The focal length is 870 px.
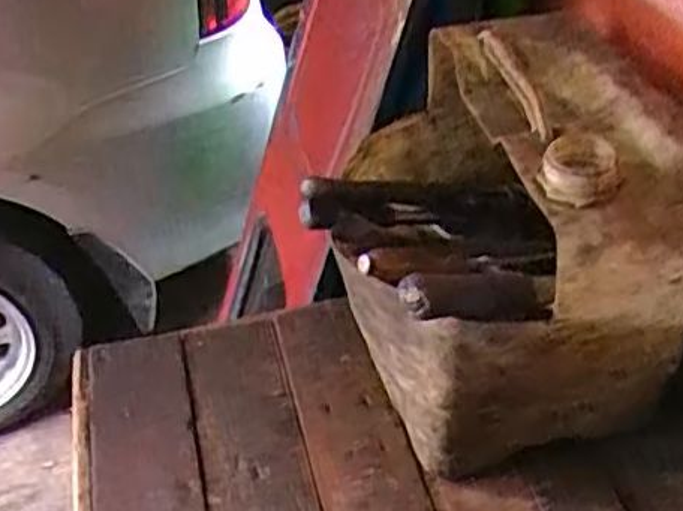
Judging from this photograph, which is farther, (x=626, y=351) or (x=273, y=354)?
(x=273, y=354)

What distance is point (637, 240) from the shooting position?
620mm

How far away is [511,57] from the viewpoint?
0.752 metres

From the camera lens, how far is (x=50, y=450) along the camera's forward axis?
165.7 cm

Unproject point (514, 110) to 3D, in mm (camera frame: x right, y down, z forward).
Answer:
(154, -129, 773)

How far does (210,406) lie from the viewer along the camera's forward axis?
0.852 m

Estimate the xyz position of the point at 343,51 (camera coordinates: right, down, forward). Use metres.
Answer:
(0.003, -0.265, 1.131)

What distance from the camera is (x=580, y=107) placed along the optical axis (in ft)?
2.366

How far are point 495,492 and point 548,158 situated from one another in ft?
1.025

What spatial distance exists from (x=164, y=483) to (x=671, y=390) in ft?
1.523

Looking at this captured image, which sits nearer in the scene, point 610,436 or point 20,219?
point 610,436

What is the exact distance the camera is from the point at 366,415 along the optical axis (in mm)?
834

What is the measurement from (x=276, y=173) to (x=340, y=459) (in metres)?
0.650

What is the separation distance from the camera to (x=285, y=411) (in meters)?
0.848

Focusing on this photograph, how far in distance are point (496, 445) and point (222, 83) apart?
0.889m

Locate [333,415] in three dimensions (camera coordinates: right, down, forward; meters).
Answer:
(-0.008, 0.154, 0.840)

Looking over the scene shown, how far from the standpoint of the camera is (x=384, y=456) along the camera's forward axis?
2.606 feet

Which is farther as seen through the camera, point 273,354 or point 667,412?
point 273,354

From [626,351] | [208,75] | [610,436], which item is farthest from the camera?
[208,75]

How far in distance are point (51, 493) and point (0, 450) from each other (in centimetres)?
14.0

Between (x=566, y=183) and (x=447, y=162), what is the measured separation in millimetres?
248

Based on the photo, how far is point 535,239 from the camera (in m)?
0.804

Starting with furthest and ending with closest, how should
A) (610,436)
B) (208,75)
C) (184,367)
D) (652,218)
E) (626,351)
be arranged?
(208,75) > (184,367) > (610,436) > (626,351) > (652,218)
